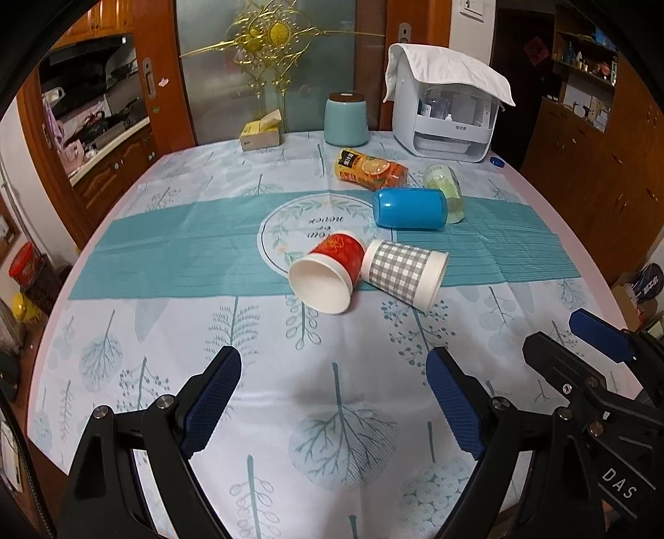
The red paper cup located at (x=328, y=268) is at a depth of 9.3 inches.
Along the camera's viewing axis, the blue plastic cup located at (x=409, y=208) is 13.3 inches out.
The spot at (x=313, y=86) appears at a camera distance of 23.6 inches.
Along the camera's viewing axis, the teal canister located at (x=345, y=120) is 20.7 inches out.
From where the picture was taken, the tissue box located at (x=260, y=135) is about 21.9 inches away.
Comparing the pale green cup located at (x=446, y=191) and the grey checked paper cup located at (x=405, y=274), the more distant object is the pale green cup.
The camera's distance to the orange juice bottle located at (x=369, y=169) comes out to 16.0 inches.
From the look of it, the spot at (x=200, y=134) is 25.4 inches from the camera.
